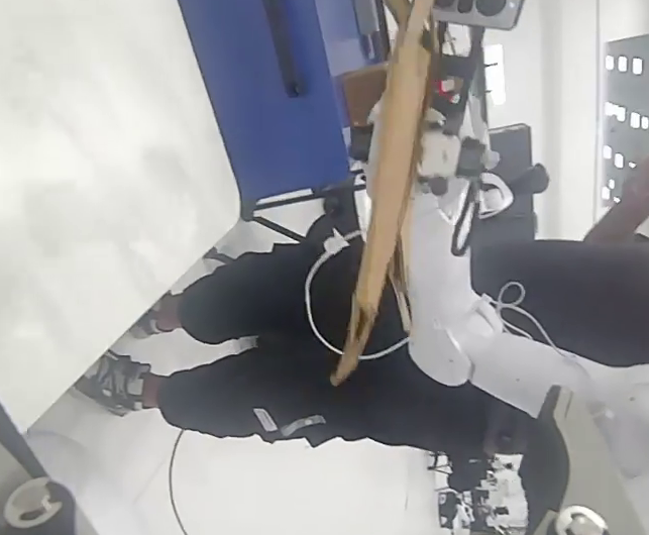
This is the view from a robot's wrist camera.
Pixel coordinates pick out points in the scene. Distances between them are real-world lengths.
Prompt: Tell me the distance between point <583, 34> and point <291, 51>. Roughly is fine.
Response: Straight line: 728 centimetres.

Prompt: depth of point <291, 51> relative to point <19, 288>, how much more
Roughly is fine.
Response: Point <291, 51> sits 39 centimetres further back.

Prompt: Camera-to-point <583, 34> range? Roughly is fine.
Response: It's about 667 centimetres away.

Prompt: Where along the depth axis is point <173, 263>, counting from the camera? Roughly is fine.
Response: It's 55 centimetres away.

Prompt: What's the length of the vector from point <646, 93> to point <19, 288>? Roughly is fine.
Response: 780 centimetres or so.

